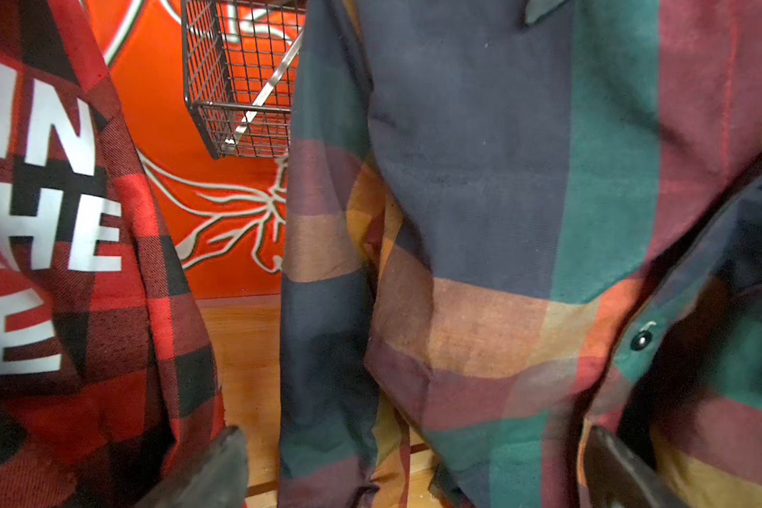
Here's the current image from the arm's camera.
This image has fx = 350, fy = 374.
Prompt: the plaid shirt at column 548, row 251 less than 1.9 inches from the end effector fingertips
(Y/N)
Response: N.

